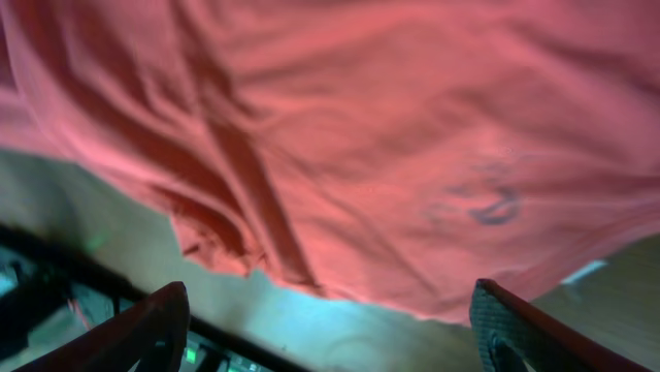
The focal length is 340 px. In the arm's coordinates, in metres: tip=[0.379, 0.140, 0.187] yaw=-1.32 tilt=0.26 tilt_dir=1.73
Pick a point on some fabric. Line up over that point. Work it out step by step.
Fabric: pixel (388, 150)
Spot straight below the gripper: (392, 134)
Error right in the image ≈ -0.003 m
Error up in the image ≈ -0.014 m
Image right, in the arm's axes = (cos(yaw), sin(yaw)) = (cos(-1.32), sin(-1.32)) = (0.248, -0.969)
Image up, in the arm's axes = (-sin(yaw), cos(yaw)) = (0.969, 0.248)
Move = error right · image right + error up · image up = -0.003 · (0.248, -0.969) + (-0.014) · (0.969, 0.248) = (-0.014, -0.001) m
Target = tip + move = (0.379, 0.140) + (-0.014, -0.001) = (0.365, 0.139) m
Length of the move = √((-0.014)² + (-0.001)²) = 0.014 m
Lined up to begin with (within 0.02 m)? 0.014 < 0.02, so yes
